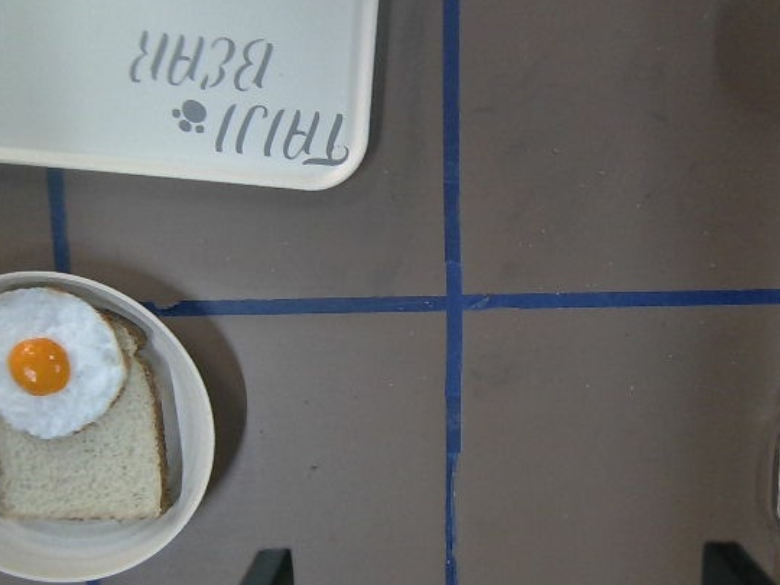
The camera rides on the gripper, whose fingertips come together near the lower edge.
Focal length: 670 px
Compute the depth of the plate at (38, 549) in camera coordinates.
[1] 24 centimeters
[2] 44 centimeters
2
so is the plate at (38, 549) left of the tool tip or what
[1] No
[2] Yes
2
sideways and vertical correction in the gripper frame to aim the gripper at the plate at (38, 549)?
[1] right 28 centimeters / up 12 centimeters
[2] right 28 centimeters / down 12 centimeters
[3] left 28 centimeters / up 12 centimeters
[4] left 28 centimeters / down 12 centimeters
4
